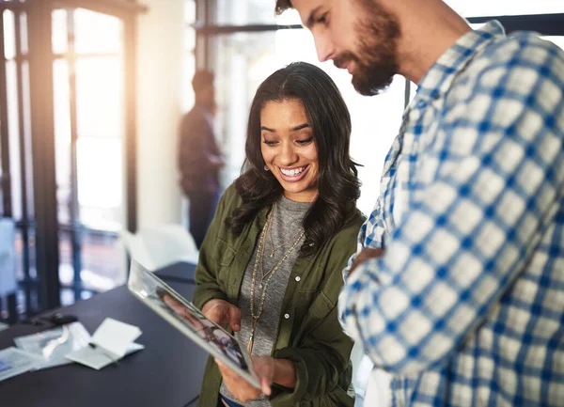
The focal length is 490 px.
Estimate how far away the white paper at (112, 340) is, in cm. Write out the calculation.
Edges: (99, 325), (131, 345)
Physical size ≈ 13.3 cm
Apparent size = √((131 - 99)² + (345 - 325)²) = 38 px
Distance from the camera = focal length × physical size / apparent size = 490 × 13.3 / 38 = 171.5 cm
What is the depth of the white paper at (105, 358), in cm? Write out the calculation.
Edges: (71, 352), (137, 351)
Physical size ≈ 22.3 cm
Apparent size = √((137 - 71)² + (352 - 351)²) = 66 px
Distance from the camera = focal length × physical size / apparent size = 490 × 22.3 / 66 = 165.6 cm
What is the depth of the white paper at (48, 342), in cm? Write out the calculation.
Edges: (18, 348), (87, 330)
Physical size ≈ 25.1 cm
Apparent size = √((87 - 18)² + (348 - 330)²) = 71 px
Distance from the camera = focal length × physical size / apparent size = 490 × 25.1 / 71 = 173.2 cm
